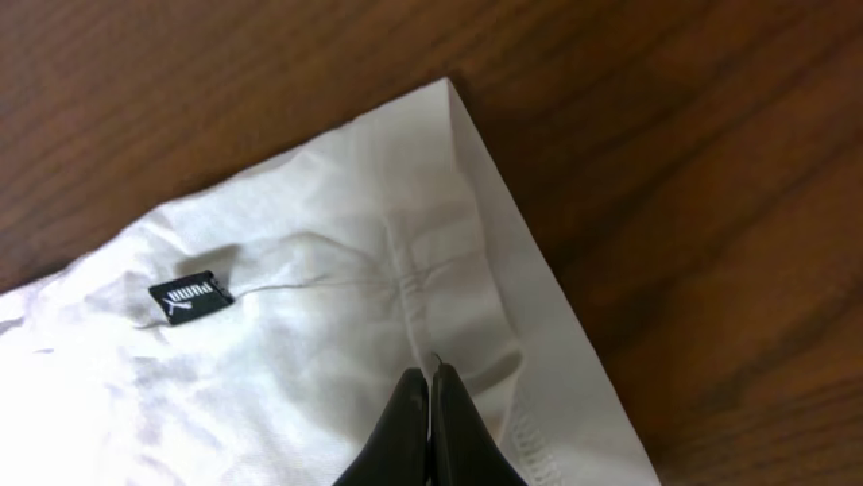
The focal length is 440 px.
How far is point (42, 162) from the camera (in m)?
0.143
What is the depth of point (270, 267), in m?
0.114
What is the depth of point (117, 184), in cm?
13.5
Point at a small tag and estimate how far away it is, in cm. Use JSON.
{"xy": [190, 297], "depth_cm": 11.1}
